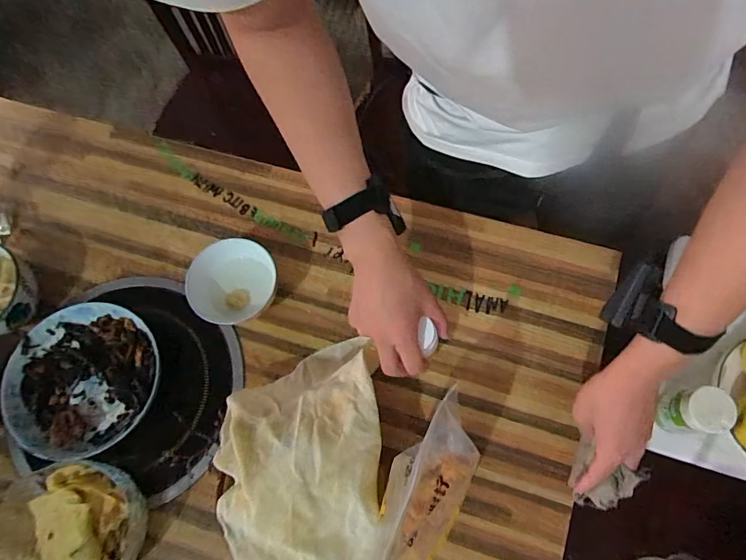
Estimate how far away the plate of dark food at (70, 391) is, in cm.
54.4
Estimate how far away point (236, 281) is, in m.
0.528
